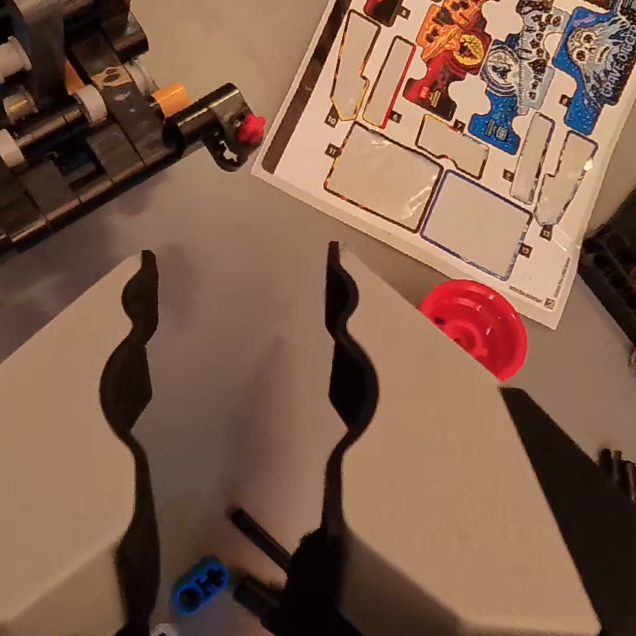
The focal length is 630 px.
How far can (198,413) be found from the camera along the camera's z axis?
0.560ft

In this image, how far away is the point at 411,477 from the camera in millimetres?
81

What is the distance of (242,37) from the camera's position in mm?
190

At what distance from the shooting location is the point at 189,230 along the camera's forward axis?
0.580 ft

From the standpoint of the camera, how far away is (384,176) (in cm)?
19.7

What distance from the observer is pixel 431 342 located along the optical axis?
10.6 cm
